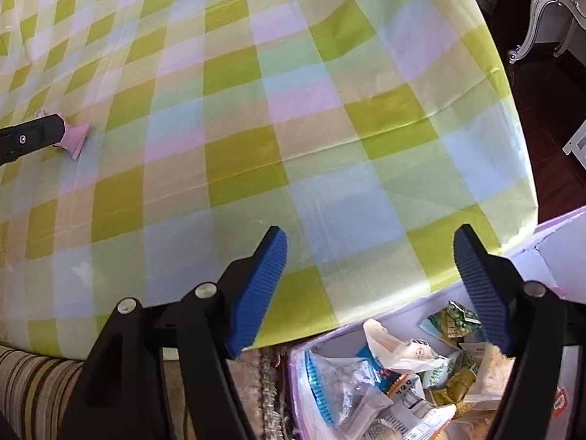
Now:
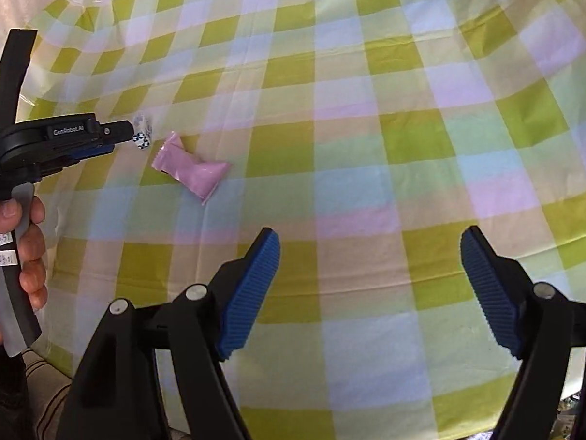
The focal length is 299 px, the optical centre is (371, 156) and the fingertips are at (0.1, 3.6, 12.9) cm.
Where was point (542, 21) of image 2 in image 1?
out of view
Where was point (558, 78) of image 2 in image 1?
out of view
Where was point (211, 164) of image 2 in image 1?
[80, 127]
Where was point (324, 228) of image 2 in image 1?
[149, 153]
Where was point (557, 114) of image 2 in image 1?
[364, 23]
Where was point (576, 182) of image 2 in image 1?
[387, 79]
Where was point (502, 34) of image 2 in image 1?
out of view
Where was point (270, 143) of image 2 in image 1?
[123, 103]
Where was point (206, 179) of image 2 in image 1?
[77, 139]
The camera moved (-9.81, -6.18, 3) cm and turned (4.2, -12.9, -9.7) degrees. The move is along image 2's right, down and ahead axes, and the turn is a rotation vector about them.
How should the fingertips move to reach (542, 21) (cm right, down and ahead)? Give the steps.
In image 1: out of view, so can't triangulate
Estimated depth ≈ 24.2 cm
Right of the camera ≈ 17.3 cm
Down from the camera ≈ -13.6 cm
From the fingertips = (right, down, depth) - fingertips = (17.3, -13.6, 24.2) - (0.1, 3.6, 12.9) = (17.2, -17.2, 11.3) cm
Between the fingers? no
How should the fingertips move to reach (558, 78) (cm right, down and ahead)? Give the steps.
In image 1: out of view, so can't triangulate
Estimated depth ≈ 23.3 cm
Right of the camera ≈ 17.5 cm
Down from the camera ≈ -7.3 cm
From the fingertips = (right, down, depth) - fingertips = (17.5, -7.3, 23.3) - (0.1, 3.6, 12.9) = (17.4, -10.9, 10.4) cm
Between the fingers? no
